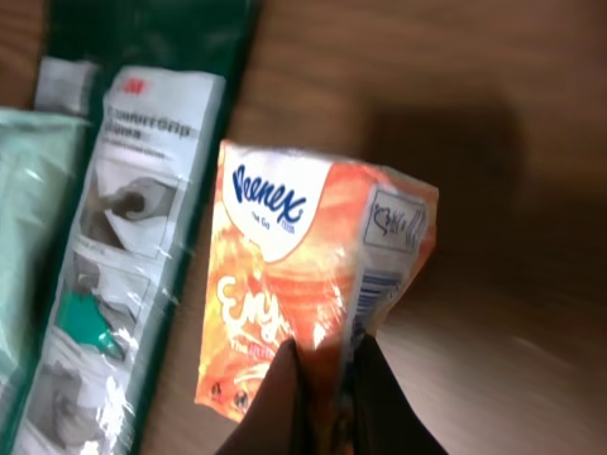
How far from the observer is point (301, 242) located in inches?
3.21

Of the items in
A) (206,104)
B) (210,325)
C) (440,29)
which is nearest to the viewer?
(210,325)

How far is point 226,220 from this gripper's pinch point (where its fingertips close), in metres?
0.043

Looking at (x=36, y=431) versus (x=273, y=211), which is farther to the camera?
(x=36, y=431)

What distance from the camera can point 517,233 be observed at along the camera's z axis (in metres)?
0.147

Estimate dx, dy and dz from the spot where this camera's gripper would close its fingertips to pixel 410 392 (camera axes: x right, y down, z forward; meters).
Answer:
(0.037, 0.029, 0.061)

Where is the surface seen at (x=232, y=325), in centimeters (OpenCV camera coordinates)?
(-1.7, 2.4, 10.2)

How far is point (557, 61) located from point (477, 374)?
12.1 centimetres

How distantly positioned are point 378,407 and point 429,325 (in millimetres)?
103

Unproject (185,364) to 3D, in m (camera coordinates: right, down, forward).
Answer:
(-0.056, 0.065, 0.197)

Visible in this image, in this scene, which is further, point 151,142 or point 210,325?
point 151,142

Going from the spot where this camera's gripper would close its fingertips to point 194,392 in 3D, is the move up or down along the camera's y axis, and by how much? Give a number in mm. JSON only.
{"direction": "down", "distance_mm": 43}

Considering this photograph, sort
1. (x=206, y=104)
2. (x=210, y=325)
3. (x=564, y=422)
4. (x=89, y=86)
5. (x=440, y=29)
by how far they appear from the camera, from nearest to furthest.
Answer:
1. (x=210, y=325)
2. (x=564, y=422)
3. (x=440, y=29)
4. (x=206, y=104)
5. (x=89, y=86)

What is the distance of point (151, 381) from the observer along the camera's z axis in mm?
199

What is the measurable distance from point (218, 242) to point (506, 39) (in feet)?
0.453

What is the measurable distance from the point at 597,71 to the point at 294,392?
0.516 ft

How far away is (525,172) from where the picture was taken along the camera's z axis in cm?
14.9

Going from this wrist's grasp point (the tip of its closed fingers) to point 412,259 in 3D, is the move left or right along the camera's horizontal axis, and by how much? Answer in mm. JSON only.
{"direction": "right", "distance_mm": 20}

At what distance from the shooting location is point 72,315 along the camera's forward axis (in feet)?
0.667

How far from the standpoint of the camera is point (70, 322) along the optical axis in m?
0.203

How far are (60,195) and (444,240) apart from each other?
18.8 cm

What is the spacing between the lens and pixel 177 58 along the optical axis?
0.205 metres

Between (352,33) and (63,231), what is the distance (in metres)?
0.174

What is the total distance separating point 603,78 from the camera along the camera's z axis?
0.142m

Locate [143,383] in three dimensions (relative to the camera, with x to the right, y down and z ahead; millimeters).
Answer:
(-75, 74, 196)

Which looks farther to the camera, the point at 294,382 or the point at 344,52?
the point at 344,52

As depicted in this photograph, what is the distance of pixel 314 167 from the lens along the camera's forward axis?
0.263ft
